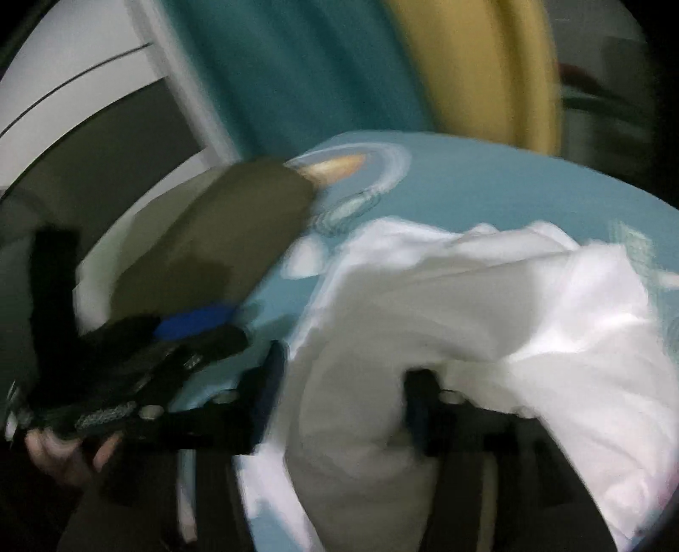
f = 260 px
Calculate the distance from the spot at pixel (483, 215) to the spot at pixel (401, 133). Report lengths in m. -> 0.309 meters
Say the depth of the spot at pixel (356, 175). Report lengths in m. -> 0.340 meters
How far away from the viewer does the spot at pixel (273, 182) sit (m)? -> 0.276 meters
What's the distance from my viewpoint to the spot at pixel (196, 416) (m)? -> 0.065 meters
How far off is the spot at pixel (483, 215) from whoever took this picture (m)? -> 0.206 meters
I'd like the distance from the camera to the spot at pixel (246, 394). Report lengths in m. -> 0.077 meters
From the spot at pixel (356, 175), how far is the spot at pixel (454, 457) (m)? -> 0.344 meters
